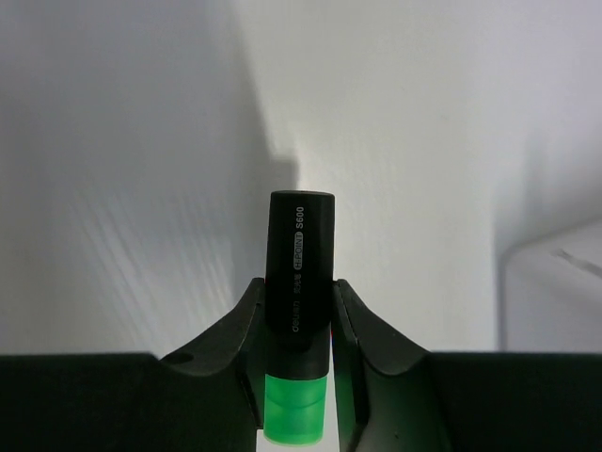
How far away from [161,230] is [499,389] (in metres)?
0.157

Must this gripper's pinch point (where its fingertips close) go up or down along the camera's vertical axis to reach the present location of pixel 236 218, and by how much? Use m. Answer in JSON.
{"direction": "up", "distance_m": 0.027}

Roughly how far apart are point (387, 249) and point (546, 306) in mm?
86

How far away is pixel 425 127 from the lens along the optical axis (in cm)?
18.1

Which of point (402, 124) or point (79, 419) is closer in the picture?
point (79, 419)

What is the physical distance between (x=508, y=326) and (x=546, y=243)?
56 millimetres

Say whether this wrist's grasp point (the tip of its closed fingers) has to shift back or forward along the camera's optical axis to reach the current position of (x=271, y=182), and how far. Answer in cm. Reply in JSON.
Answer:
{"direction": "forward", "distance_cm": 2.1}

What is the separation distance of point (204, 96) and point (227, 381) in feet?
0.413

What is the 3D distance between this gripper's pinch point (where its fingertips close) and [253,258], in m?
0.040

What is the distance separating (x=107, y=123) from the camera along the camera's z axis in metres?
0.146

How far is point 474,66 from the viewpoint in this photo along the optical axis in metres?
0.177

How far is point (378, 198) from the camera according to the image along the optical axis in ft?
0.614

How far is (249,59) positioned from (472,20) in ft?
0.346

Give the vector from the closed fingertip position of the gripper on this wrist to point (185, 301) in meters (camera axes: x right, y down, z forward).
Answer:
(-0.056, 0.013, 0.030)

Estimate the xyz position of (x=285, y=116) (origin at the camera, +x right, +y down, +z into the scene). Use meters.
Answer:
(-0.010, -0.050, 0.162)

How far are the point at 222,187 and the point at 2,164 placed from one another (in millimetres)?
84

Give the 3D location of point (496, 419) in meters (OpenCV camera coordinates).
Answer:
(0.015, 0.015, 0.030)

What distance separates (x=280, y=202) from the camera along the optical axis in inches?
5.04

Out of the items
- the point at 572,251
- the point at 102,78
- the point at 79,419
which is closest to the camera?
the point at 79,419

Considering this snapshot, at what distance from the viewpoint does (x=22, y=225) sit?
150 mm

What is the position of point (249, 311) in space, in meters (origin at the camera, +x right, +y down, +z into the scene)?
(-0.016, 0.023, 0.104)

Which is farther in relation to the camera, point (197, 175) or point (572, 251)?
point (572, 251)

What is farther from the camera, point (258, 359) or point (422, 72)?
point (422, 72)

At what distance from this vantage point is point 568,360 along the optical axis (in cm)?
3.3

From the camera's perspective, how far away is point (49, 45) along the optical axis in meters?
0.133

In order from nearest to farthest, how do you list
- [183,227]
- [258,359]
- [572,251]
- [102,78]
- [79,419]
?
[79,419]
[258,359]
[102,78]
[183,227]
[572,251]

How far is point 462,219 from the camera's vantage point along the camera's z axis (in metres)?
0.205
